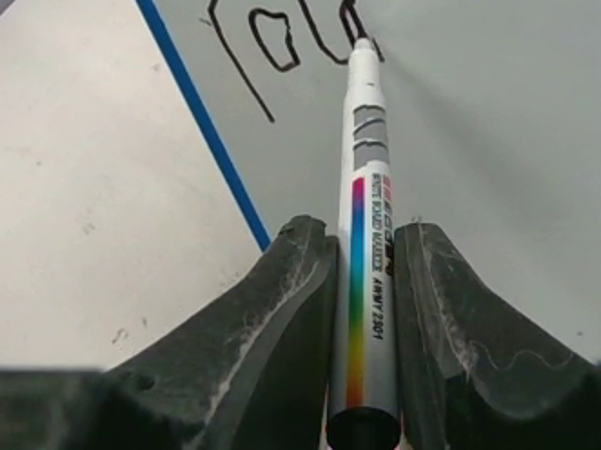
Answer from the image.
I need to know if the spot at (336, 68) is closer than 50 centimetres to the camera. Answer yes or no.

yes

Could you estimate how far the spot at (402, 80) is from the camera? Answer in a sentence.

The spot at (402, 80) has a depth from the camera of 22 centimetres.

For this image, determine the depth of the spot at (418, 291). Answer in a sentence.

The depth at the spot at (418, 291) is 10 centimetres.

